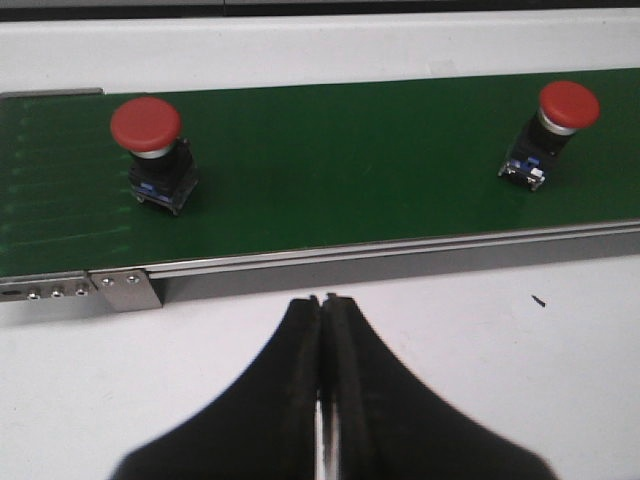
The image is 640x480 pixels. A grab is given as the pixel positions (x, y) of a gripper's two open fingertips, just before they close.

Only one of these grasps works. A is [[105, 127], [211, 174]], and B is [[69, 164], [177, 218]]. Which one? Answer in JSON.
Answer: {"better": "A", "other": "slips"}

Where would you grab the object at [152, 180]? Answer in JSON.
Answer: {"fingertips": [[106, 166], [205, 139]]}

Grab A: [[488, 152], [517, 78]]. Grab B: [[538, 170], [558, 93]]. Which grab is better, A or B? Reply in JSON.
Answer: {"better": "B", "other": "slips"}

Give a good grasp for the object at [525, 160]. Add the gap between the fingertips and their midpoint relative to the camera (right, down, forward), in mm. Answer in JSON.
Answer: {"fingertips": [[509, 110], [587, 156]], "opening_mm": 60, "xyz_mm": [157, -59, 342]}

